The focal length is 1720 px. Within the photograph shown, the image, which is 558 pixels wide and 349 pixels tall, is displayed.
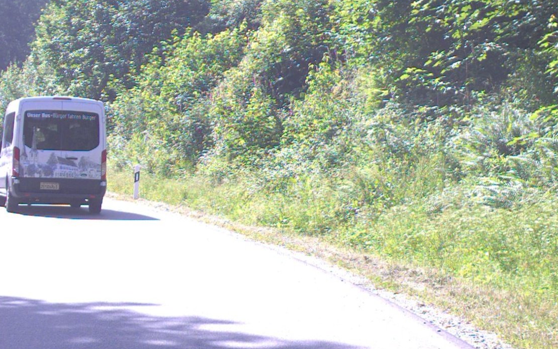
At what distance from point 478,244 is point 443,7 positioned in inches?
614

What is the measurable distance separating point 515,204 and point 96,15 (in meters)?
55.5

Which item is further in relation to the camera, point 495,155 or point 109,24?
point 109,24

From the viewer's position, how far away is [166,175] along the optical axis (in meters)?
52.2

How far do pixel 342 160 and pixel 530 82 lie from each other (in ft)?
16.0

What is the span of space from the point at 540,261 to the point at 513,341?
7.84 meters

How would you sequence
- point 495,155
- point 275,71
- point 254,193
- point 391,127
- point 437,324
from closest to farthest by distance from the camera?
1. point 437,324
2. point 495,155
3. point 391,127
4. point 254,193
5. point 275,71

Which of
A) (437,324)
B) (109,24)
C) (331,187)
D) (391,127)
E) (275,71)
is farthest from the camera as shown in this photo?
(109,24)

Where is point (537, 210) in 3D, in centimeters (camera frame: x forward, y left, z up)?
(2247, -337, -47)

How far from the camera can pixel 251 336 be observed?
13773 millimetres

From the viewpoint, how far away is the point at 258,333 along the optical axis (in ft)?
46.1

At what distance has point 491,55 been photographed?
33.5 m

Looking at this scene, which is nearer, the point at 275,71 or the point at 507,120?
the point at 507,120

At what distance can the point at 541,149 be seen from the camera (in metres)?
29.0

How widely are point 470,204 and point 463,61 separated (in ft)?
33.2

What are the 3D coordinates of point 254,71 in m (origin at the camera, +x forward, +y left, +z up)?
(51.46, 0.75, 3.06)

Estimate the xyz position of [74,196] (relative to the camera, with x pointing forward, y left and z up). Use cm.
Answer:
(3502, 417, -46)

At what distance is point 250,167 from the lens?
48.6m

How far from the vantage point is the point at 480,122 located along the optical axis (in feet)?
109

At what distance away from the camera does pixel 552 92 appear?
3056 centimetres

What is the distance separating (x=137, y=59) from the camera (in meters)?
73.4

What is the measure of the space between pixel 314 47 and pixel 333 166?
12.4 metres

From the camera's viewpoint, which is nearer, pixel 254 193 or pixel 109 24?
pixel 254 193
